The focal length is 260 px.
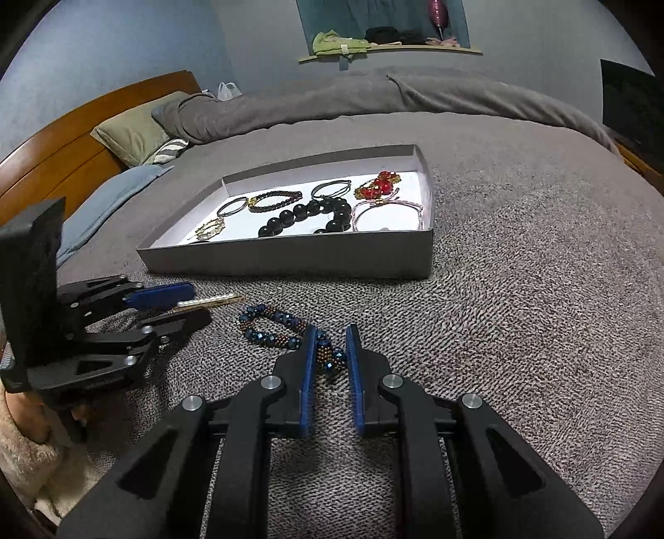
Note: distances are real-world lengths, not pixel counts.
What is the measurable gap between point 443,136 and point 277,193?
33.0 centimetres

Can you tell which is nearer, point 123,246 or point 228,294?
point 228,294

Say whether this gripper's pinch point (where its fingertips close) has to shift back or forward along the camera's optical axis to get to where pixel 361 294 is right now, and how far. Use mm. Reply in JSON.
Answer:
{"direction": "forward", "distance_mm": 25}

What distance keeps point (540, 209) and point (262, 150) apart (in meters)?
0.576

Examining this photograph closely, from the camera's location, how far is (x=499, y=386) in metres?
0.096

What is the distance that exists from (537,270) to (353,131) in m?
0.508

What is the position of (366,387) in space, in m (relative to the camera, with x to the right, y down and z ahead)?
(0.013, 0.039, 0.080)

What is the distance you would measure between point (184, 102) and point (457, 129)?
1.223 m

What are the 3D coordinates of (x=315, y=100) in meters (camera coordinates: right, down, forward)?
(-0.044, -0.568, 0.703)

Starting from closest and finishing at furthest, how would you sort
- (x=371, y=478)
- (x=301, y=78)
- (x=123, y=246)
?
(x=371, y=478), (x=123, y=246), (x=301, y=78)

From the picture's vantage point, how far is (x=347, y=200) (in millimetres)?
260

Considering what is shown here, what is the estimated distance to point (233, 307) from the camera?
0.566 ft

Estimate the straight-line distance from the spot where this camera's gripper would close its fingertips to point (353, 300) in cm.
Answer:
3.4

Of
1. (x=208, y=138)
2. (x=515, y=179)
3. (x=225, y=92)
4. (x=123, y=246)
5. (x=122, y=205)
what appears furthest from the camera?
(x=225, y=92)

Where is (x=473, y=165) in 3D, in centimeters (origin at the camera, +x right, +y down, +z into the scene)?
(19.0, -14.0, 27.4)

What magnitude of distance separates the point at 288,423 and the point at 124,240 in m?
0.511

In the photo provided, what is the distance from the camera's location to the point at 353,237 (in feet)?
0.477

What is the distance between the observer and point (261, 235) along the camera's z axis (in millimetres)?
225

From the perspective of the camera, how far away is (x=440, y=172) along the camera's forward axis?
270 mm

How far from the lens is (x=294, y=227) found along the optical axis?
9.51 inches

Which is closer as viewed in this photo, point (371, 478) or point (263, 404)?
point (263, 404)

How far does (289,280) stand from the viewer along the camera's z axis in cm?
17.8

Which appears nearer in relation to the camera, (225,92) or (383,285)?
(383,285)

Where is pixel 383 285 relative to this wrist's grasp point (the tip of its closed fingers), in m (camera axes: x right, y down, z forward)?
(0.033, -0.028, 0.026)

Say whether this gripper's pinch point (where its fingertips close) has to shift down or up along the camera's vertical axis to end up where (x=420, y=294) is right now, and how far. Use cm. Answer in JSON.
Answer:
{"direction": "up", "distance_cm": 2.4}

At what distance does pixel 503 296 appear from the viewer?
12.3cm

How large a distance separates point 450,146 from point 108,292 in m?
0.477
